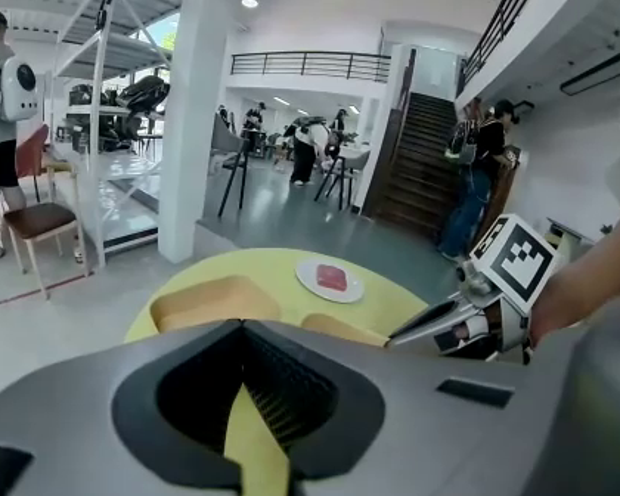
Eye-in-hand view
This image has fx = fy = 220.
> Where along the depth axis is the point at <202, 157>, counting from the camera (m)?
1.183 m
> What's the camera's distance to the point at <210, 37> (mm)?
801 mm
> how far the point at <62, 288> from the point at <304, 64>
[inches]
267.7 in
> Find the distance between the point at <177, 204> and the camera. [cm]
116.7 cm
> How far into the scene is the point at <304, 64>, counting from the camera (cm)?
487.4 cm
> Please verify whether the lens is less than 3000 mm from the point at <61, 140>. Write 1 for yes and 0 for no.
1
